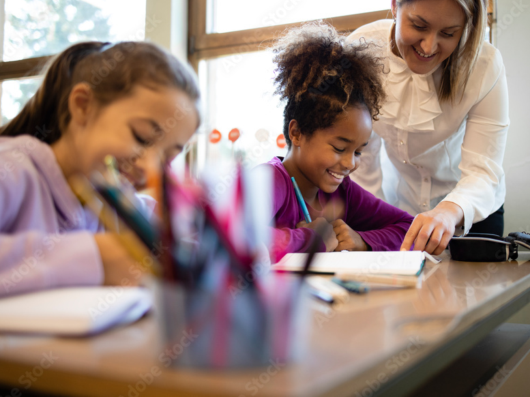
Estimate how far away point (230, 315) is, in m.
0.285
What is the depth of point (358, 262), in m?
0.777
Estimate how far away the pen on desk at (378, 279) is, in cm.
64.7
